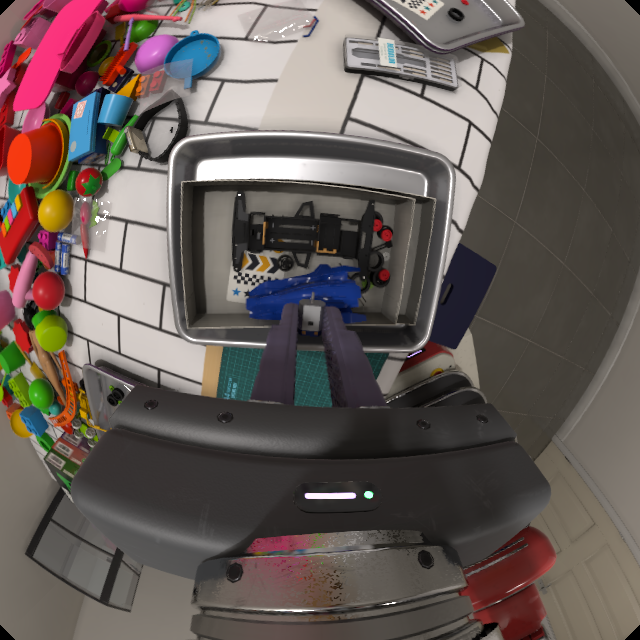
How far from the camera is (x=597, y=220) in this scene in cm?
75.0

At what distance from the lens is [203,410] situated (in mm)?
69

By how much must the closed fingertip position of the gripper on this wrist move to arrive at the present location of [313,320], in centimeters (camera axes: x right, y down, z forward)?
(0.2, 0.1, -0.8)

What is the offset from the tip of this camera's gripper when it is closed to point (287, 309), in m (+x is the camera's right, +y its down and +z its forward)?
(-0.016, -0.007, -0.021)

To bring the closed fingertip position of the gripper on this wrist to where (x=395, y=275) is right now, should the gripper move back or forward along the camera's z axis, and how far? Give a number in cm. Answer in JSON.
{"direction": "forward", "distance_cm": 8.3}

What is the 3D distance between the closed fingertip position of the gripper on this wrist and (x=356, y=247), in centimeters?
11.0

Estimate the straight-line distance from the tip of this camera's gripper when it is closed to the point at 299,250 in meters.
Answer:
0.087

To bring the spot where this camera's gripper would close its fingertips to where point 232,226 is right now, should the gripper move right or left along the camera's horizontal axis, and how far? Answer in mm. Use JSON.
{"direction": "left", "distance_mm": 81}

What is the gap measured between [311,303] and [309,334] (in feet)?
0.078

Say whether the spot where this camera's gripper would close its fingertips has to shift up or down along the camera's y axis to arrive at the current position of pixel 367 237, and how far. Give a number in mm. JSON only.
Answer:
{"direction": "up", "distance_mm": 86}

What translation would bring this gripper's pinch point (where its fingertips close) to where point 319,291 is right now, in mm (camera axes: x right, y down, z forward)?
(7, -27, 49)

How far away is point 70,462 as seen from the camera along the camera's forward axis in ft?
1.112

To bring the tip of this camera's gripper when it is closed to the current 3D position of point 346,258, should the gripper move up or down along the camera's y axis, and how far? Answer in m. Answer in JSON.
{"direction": "up", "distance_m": 0.063}

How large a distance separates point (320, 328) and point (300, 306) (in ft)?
0.076

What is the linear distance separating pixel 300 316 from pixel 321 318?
16mm

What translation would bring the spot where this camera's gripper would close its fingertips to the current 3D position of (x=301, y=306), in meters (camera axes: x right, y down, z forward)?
(-0.006, -0.009, -0.011)

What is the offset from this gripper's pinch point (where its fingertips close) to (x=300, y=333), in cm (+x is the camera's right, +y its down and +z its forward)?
(-0.8, 1.1, -0.4)

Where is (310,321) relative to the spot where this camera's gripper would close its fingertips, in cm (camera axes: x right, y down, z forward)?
(0.0, 0.2, -0.8)

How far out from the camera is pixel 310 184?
0.221 m

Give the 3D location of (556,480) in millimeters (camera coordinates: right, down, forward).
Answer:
(1776, 1205, 1165)
